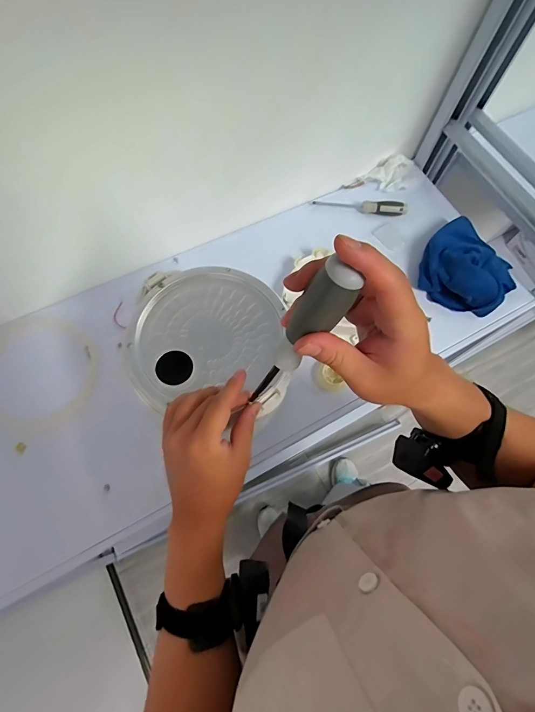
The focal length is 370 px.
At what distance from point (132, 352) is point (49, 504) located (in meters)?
0.34

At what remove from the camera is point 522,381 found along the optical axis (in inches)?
76.25

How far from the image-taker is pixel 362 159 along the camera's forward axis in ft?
2.77

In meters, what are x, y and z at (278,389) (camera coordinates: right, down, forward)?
(0.012, 0.038, 0.422)

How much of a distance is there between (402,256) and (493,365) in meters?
1.54

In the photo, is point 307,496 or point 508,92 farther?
point 307,496

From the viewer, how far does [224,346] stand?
1.427 feet

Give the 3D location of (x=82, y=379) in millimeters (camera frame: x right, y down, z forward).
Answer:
(-303, 38, 609)

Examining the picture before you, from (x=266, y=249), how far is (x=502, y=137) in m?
0.51

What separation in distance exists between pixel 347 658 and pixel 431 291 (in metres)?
0.61

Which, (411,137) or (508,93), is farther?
(508,93)

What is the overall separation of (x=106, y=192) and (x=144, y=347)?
19.54 inches

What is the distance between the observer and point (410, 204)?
77.6 cm

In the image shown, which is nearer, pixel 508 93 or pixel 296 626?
pixel 296 626

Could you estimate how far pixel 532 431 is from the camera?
14.84 inches

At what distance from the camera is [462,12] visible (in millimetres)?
607

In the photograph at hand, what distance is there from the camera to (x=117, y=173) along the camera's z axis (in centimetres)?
74.4

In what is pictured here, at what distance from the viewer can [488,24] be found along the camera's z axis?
1.988ft

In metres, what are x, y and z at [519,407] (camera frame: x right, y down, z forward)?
(1.313, 0.268, 1.937)

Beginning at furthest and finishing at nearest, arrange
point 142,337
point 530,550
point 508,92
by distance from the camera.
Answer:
point 508,92 > point 142,337 > point 530,550

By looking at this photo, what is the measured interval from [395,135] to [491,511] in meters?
0.80

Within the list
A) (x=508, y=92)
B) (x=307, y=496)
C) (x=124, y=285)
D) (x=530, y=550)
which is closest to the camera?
(x=530, y=550)

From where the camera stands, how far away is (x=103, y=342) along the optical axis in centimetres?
62.8
